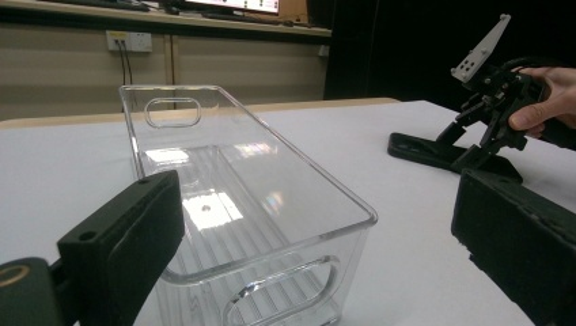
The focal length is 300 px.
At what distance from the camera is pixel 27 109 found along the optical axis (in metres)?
1.186

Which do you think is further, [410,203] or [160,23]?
[160,23]

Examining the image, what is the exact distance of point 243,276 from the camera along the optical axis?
0.372 feet

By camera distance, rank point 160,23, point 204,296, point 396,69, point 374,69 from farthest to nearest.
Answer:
1. point 374,69
2. point 396,69
3. point 160,23
4. point 204,296

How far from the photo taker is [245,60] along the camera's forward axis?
1.628 m

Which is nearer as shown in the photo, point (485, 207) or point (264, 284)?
point (485, 207)

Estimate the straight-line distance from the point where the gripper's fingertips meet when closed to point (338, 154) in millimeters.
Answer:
278

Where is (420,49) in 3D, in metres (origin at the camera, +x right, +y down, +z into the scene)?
(0.600, -0.517, 1.335)

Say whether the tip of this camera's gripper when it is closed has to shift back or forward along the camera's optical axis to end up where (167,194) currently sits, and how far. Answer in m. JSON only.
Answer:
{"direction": "back", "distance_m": 0.032}

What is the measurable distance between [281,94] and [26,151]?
1637 mm

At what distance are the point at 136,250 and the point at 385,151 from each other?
0.388 meters

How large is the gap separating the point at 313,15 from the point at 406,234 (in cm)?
215.4

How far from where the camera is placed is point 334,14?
54.11 inches

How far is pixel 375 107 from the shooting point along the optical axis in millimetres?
609

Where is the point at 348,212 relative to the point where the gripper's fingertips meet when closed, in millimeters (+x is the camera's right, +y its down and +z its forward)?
(23, 19, 46)

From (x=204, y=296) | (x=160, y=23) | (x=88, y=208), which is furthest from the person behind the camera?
(x=160, y=23)

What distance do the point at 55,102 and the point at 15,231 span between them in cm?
131.8

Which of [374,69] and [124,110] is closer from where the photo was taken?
[124,110]

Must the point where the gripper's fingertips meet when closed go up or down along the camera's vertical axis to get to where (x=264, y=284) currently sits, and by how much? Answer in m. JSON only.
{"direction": "down", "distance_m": 0.043}

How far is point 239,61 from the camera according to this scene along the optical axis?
1615mm

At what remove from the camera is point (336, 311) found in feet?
0.548

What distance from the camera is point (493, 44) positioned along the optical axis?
1.094ft

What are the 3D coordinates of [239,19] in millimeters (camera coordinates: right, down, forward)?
(-280, -821, 1682)

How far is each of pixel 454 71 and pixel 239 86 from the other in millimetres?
1436

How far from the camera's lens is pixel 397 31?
1437mm

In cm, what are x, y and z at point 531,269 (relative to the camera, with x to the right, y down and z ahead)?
(5.3, 2.3, 6.4)
